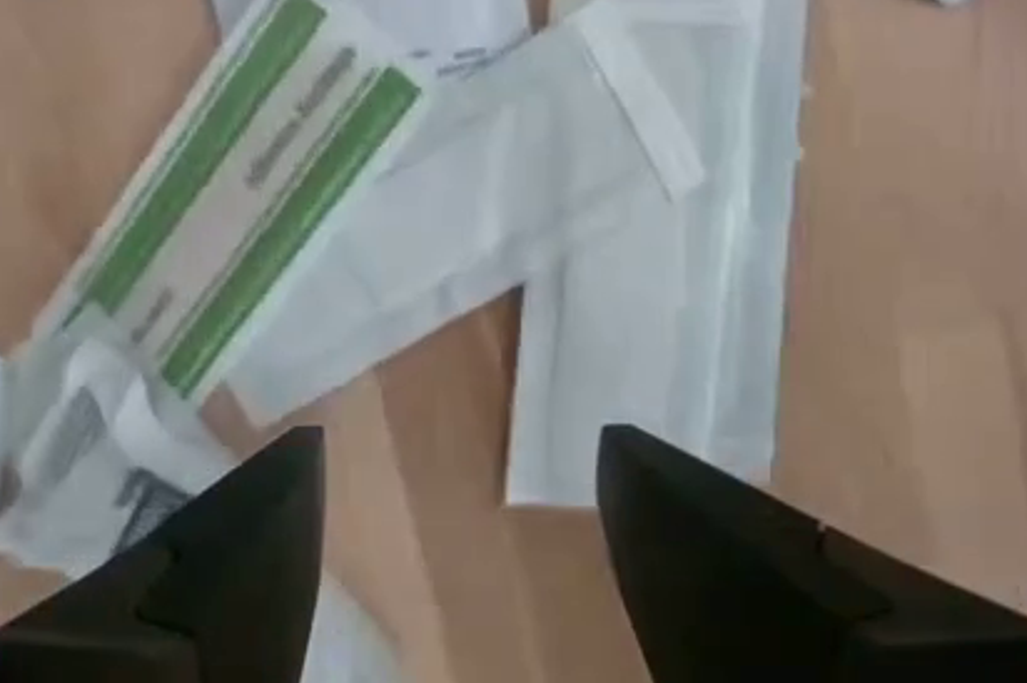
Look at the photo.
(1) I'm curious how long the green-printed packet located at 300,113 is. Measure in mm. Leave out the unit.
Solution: 72
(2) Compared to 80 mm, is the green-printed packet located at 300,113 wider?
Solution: No.
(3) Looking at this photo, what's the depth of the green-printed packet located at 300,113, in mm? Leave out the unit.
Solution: 140
